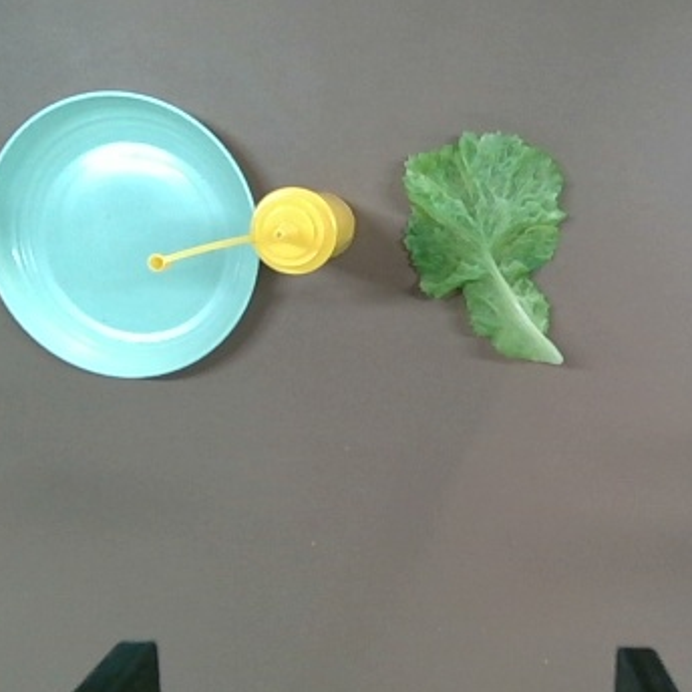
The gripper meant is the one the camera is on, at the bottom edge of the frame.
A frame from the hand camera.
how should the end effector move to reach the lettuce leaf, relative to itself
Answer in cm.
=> Looks like 4.1 centimetres to the right, 12.1 centimetres up and 39.5 centimetres forward.
